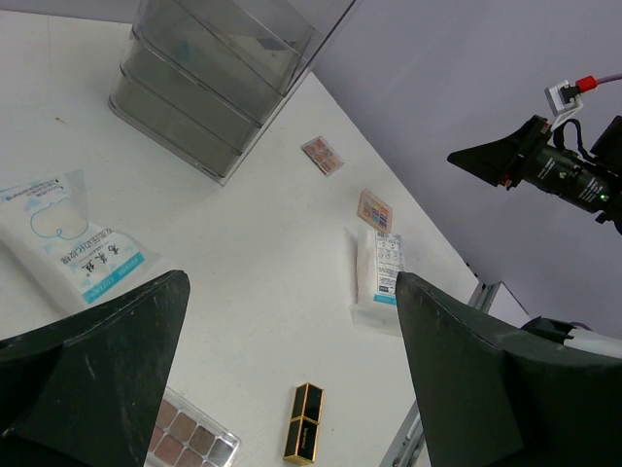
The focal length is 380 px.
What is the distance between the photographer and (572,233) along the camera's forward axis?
29.70 inches

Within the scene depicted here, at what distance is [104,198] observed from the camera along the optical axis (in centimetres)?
40.7

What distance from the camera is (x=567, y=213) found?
0.748m

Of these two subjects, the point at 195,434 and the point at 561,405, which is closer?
the point at 561,405

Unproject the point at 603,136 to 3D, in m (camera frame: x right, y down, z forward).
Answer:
(0.386, -0.129, 0.486)

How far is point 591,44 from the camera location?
640mm

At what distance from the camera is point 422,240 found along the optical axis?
76.2 cm

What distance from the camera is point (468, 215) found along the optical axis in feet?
2.805

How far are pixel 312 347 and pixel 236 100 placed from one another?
304mm

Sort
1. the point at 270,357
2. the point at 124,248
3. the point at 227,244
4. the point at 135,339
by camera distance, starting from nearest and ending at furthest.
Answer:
the point at 135,339 < the point at 124,248 < the point at 270,357 < the point at 227,244

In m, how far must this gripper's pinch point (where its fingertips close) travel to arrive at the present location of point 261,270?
0.338

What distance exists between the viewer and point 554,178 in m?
0.505

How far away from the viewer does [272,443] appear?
0.377 metres

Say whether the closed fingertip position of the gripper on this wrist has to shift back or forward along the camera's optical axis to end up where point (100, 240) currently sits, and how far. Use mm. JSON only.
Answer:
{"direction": "forward", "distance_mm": 184}

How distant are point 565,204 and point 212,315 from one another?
0.714m

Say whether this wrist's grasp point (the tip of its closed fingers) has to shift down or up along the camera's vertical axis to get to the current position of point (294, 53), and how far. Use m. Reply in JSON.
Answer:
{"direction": "up", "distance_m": 0.208}

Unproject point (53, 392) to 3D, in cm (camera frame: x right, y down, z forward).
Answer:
(-4.8, 3.0, 7.3)

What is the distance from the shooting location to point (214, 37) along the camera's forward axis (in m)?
0.390

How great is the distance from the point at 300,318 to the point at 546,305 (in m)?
0.647

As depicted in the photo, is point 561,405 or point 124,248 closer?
point 561,405

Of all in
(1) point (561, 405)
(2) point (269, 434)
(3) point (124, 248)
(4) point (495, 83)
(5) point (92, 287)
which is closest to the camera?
(1) point (561, 405)

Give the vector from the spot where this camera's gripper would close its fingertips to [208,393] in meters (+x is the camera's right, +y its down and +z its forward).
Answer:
(-0.086, 0.134, 0.217)

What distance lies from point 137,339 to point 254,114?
1.220ft

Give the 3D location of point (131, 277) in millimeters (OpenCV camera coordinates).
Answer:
(-156, 37, 345)

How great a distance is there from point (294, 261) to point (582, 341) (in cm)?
41.4

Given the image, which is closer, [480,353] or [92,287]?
[480,353]

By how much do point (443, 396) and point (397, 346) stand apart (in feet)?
1.588
